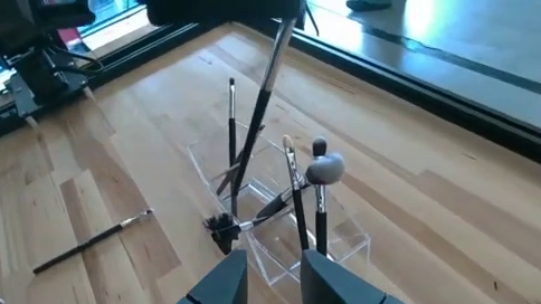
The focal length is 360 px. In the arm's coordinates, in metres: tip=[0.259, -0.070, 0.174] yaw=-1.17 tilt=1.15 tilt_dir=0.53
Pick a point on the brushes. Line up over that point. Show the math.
Brushes: pixel (297, 195)
Going straight down, the gripper lands: below the picture
Error right in the picture ≈ 0.000 m
Error up in the picture ≈ 0.122 m
Picture right, in the arm's axes = (cos(yaw), sin(yaw)) = (cos(-1.17), sin(-1.17)) = (0.390, -0.921)
Picture up, in the arm's axes = (-sin(yaw), cos(yaw)) = (0.921, 0.390)
Move = error right × picture right + error up × picture up = 0.000 × (0.390, -0.921) + 0.122 × (0.921, 0.390) = (0.112, 0.048) m
Goal = tip + move = (0.259, -0.070) + (0.112, 0.048) = (0.371, -0.022) m
Distance to move = √(0.112² + 0.048²) = 0.122 m
Lined up already (within 0.02 m)? 0.122 ≥ 0.02, so no
